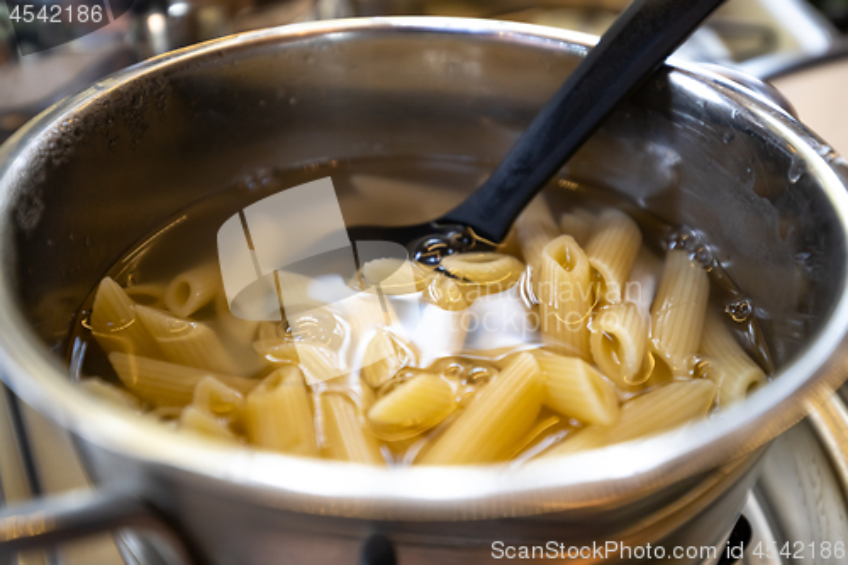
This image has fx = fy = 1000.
From the camera, how far is the pasta piece seen at (647,416)? Use centimeters. Number only. 22.8
camera to the point at (414,394) distance pls
Use centimeters. Number only. 23.3
In the actual world, the pasta piece seen at (647,416) is how far from the point at (414,394)? Use centimeters. Number only. 5.3
Tell me the distance between the camera and the point at (416,89). Use centimeters. Number only. 29.8
Range to the point at (521,82)? Use centimeters. Number only. 29.1
How far back from the lens is the point at (340,236)? Use centimeters. Number only. 29.2
